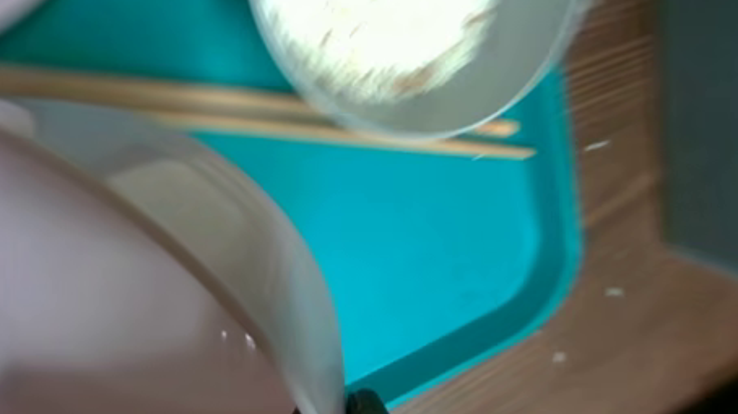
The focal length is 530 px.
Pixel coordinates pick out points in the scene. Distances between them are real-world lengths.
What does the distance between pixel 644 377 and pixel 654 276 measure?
8.0cm

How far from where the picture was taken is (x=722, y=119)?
0.25m

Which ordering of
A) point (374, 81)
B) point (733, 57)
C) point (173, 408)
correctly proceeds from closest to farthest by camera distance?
point (173, 408), point (374, 81), point (733, 57)

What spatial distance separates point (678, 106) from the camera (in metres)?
0.27

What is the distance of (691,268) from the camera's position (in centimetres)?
33.7

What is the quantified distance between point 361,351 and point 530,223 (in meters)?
0.11

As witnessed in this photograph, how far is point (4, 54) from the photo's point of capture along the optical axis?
0.565ft

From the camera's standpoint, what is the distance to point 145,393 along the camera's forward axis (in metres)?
0.15

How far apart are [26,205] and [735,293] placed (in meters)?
0.41

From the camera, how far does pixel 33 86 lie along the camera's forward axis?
17.6 cm

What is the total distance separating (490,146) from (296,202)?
0.305 ft

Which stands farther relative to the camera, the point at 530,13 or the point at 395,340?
the point at 395,340

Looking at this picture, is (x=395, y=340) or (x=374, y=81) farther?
(x=395, y=340)

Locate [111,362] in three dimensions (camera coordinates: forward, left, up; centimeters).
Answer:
(14.9, 7.5, -4.6)

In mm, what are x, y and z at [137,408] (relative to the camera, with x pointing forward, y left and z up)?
(145, 66, -57)

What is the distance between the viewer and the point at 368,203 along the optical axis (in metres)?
0.24

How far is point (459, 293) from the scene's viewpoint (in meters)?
0.28

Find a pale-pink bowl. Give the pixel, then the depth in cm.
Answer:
(34, 354), 14.8 cm
